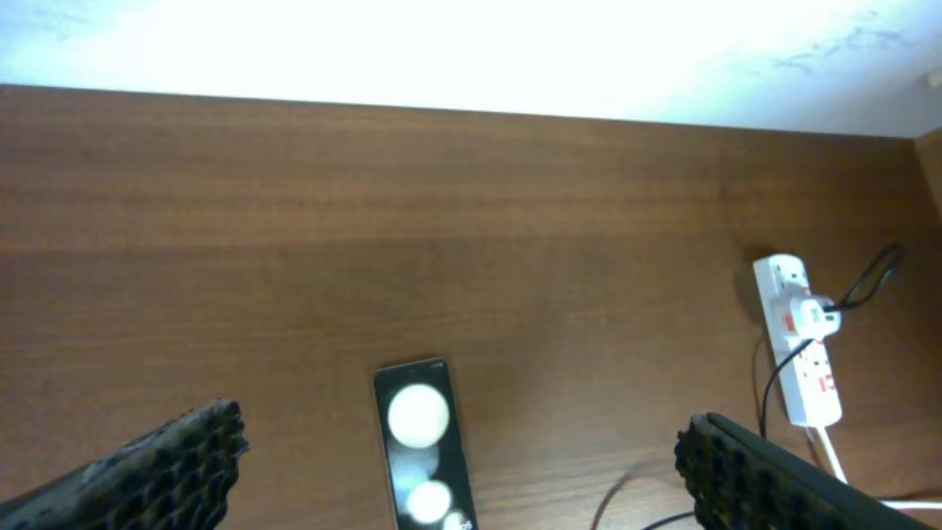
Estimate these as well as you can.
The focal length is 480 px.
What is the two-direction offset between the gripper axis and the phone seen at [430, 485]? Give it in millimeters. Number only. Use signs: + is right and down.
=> [-37, 289]
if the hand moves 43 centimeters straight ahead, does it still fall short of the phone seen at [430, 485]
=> No.
